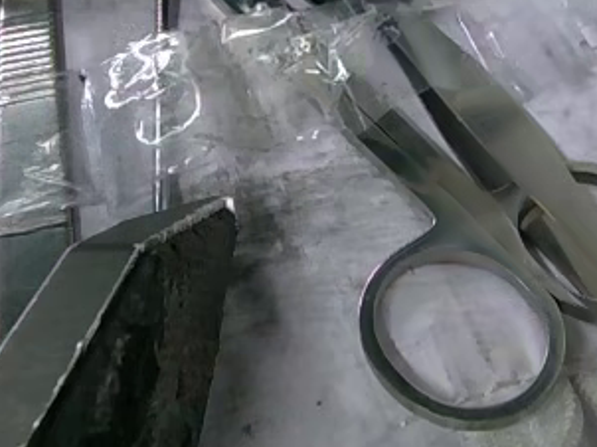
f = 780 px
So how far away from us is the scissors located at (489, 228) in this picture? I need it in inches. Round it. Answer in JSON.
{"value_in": 4}
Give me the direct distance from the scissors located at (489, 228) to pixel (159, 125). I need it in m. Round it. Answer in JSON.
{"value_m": 0.05}
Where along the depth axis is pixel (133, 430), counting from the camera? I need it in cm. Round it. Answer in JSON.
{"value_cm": 7}
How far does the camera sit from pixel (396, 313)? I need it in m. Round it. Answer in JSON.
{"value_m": 0.10}
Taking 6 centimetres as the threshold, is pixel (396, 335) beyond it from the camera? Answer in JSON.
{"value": true}
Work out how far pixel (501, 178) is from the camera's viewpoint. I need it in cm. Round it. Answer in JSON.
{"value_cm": 11}
